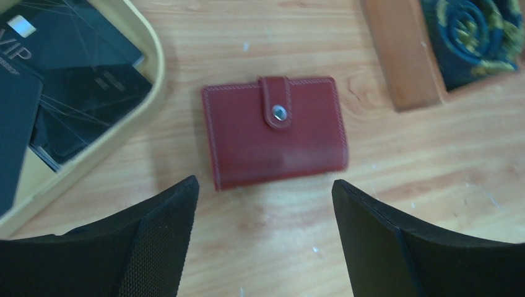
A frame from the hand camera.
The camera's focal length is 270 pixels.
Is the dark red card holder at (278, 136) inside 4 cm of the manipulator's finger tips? No.
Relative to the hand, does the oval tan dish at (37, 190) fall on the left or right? Left.
